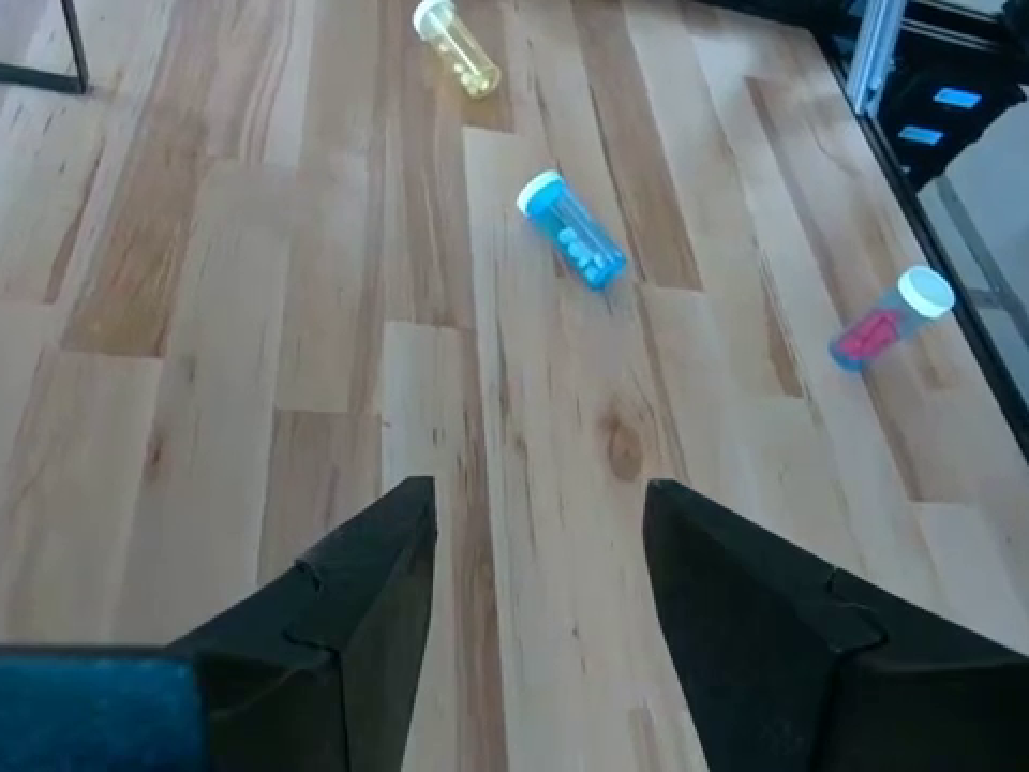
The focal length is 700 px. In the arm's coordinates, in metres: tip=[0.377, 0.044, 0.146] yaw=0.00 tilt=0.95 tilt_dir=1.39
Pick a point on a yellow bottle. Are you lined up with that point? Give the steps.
Yellow bottle: at (457, 56)
Spot straight below the gripper: (403, 695)
Offset right in the image ~ 0.004 m
Offset up in the image ~ 0.353 m
Image right, in the arm's axes = (cos(yaw), sin(yaw)) = (cos(0.00), sin(0.00)) = (1.000, 0.000)
Image up, in the arm's axes = (-sin(yaw), cos(yaw)) = (0.000, 1.000)
Move = offset right * image right + offset up * image up = 0.004 * (1.000, 0.000) + 0.353 * (0.000, 1.000) = (0.004, 0.353) m
Target = tip + move = (0.377, 0.044) + (0.004, 0.353) = (0.381, 0.397) m
Distance to move = sqrt(0.004**2 + 0.353**2) = 0.353 m
Lined up (within 0.02 m)? 0.353 >= 0.02, so no
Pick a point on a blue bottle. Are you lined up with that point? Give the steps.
Blue bottle: at (549, 202)
Spot straight below the gripper: (403, 695)
Offset right in the image ~ 0.056 m
Offset up in the image ~ 0.236 m
Image right, in the arm's axes = (cos(yaw), sin(yaw)) = (cos(0.00), sin(0.00)) = (1.000, 0.000)
Image up, in the arm's axes = (-sin(yaw), cos(yaw)) = (0.000, 1.000)
Move = offset right * image right + offset up * image up = 0.056 * (1.000, 0.000) + 0.236 * (0.000, 1.000) = (0.056, 0.236) m
Target = tip + move = (0.377, 0.044) + (0.056, 0.236) = (0.433, 0.280) m
Distance to move = sqrt(0.056**2 + 0.236**2) = 0.243 m
Lined up (within 0.02 m)? 0.243 >= 0.02, so no
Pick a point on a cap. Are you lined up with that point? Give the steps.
Cap: at (929, 297)
Spot straight below the gripper: (403, 695)
Offset right in the image ~ 0.239 m
Offset up in the image ~ 0.183 m
Image right, in the arm's axes = (cos(yaw), sin(yaw)) = (cos(0.00), sin(0.00)) = (1.000, 0.000)
Image up, in the arm's axes = (-sin(yaw), cos(yaw)) = (0.000, 1.000)
Move = offset right * image right + offset up * image up = 0.239 * (1.000, 0.000) + 0.183 * (0.000, 1.000) = (0.239, 0.183) m
Target = tip + move = (0.377, 0.044) + (0.239, 0.183) = (0.616, 0.227) m
Distance to move = sqrt(0.239**2 + 0.183**2) = 0.301 m
Lined up (within 0.02 m)? 0.301 >= 0.02, so no
